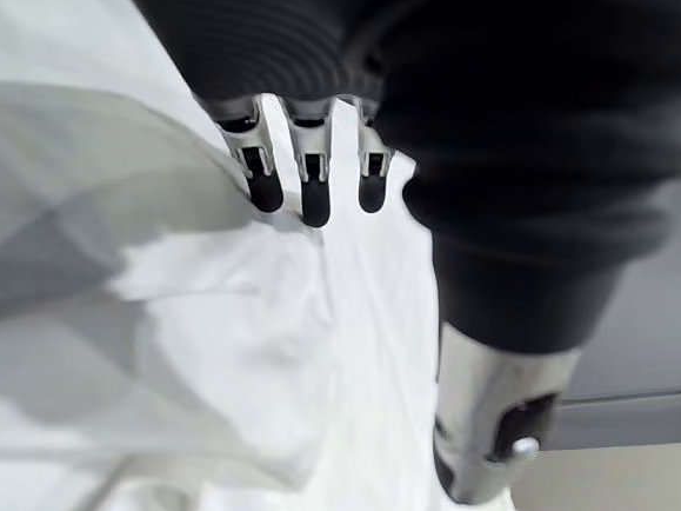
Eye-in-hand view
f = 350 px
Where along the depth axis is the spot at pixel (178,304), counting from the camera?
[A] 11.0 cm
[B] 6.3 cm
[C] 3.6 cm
A
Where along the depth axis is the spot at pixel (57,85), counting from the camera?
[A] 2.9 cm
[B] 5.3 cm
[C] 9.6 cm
C
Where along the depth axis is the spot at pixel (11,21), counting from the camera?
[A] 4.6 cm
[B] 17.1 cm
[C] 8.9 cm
C
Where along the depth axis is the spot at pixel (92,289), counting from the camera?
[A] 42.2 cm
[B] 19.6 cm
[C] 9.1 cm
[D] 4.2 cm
C
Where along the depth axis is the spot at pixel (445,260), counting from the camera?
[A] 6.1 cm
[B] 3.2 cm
A
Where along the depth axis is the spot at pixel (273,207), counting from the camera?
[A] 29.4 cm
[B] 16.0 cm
B
